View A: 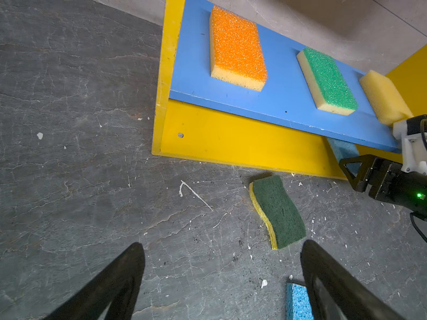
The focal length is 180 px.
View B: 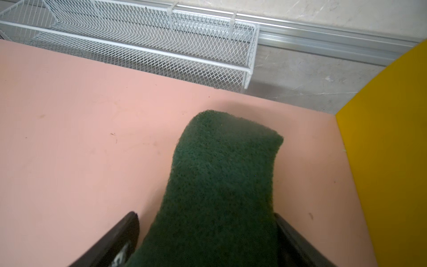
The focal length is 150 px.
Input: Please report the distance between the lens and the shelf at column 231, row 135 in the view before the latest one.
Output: 35.8 centimetres
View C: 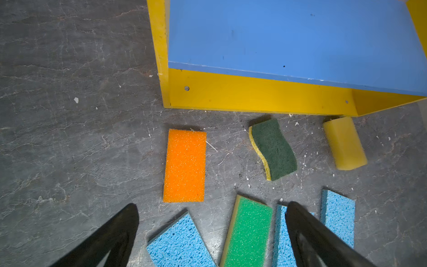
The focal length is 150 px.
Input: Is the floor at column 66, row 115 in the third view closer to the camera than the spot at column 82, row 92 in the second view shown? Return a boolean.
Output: False
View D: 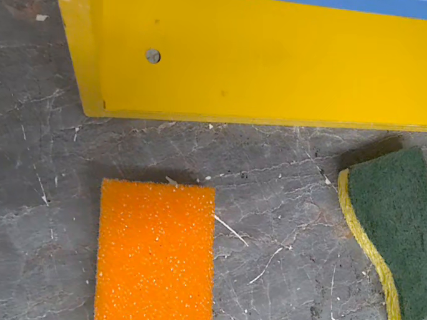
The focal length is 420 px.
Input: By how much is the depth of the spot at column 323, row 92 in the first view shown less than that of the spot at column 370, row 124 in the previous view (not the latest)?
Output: 17.8 centimetres
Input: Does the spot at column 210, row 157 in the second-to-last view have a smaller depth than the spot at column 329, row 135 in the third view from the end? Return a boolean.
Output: False
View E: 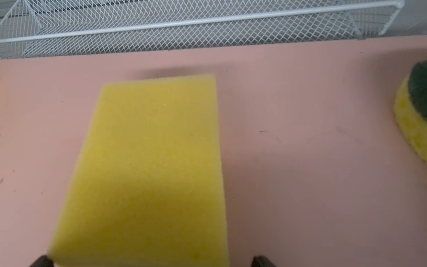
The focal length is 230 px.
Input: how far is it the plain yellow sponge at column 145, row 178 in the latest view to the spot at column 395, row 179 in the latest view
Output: 11.9 centimetres
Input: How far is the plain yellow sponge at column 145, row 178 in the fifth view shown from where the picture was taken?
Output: 9.5 centimetres
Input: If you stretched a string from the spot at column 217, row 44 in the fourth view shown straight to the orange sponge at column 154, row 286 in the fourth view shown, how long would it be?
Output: 15.9 centimetres
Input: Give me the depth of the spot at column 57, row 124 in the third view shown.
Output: 24.9 centimetres
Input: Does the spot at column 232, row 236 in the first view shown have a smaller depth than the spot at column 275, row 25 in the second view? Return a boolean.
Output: False
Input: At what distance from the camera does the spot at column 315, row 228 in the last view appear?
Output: 11.8 centimetres
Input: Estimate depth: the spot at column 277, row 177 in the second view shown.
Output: 11.9 centimetres
